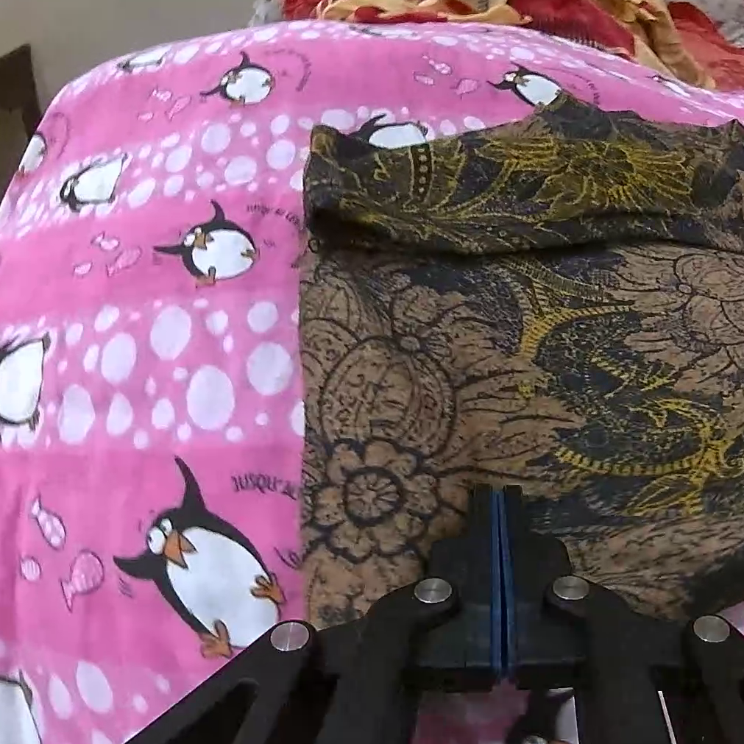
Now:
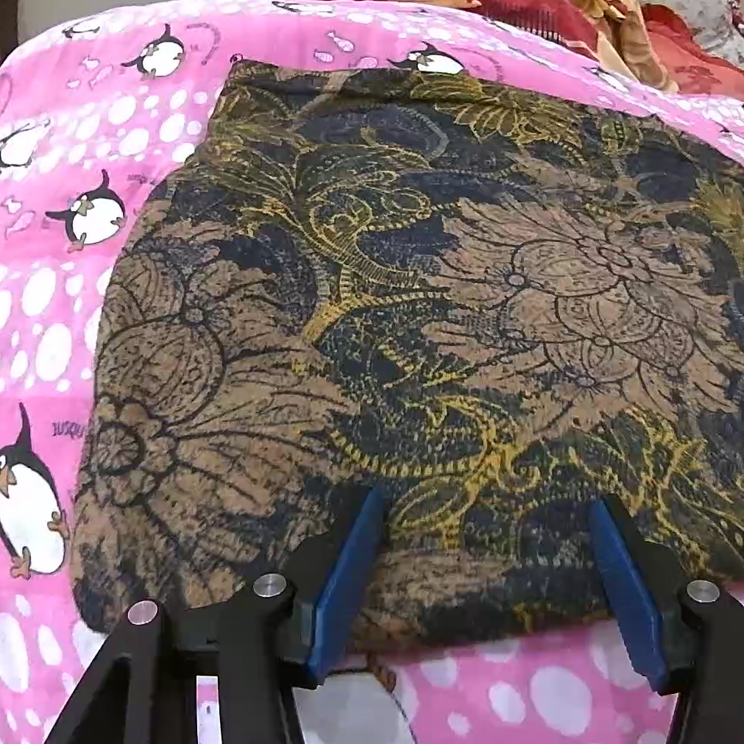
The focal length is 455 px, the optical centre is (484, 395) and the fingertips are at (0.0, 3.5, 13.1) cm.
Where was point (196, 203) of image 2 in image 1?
[368, 230]
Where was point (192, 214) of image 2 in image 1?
[366, 242]
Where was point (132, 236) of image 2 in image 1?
[305, 265]
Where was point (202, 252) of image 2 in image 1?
[392, 279]
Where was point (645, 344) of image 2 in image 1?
out of view
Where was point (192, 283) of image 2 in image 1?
[396, 310]
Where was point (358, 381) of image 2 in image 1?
[580, 395]
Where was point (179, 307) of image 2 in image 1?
[390, 334]
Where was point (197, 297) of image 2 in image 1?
[407, 324]
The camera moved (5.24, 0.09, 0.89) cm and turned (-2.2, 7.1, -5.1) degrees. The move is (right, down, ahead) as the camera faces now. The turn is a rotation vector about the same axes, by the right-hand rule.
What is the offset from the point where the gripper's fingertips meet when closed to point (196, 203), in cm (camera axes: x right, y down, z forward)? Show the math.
In image 1: (368, 230)
Lens distortion: too large to triangulate
Estimated depth ≈ 13.4 cm
Right of the camera ≈ -10.8 cm
Down from the camera ≈ -7.2 cm
From the fingertips = (right, down, depth) − fingertips = (-10.8, -7.2, 13.4) − (0.0, 3.5, 13.1) = (-10.8, -10.7, 0.3) cm
Between the fingers? no
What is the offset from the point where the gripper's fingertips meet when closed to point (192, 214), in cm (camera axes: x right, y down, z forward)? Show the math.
In image 1: (366, 242)
Lens distortion: too large to triangulate
Estimated depth ≈ 13.1 cm
Right of the camera ≈ -10.7 cm
Down from the camera ≈ -6.6 cm
From the fingertips = (right, down, depth) − fingertips = (-10.7, -6.6, 13.1) − (0.0, 3.5, 13.1) = (-10.7, -10.1, 0.0) cm
Between the fingers? no
